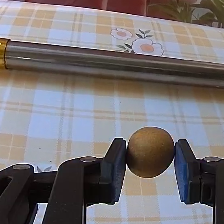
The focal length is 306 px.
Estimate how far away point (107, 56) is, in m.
0.287
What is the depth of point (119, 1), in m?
0.700
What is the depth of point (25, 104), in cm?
25.2
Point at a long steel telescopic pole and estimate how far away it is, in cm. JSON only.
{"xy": [113, 63], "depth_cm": 28.8}
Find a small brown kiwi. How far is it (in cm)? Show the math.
Position in the image: (149, 152)
Edge pixels: (150, 126), (150, 178)
Apparent size = 178 - 126 = 52 px
True size: about 2.3 cm
Depth = focal length * true size / apparent size = 306 * 2.3 / 52 = 13.5 cm
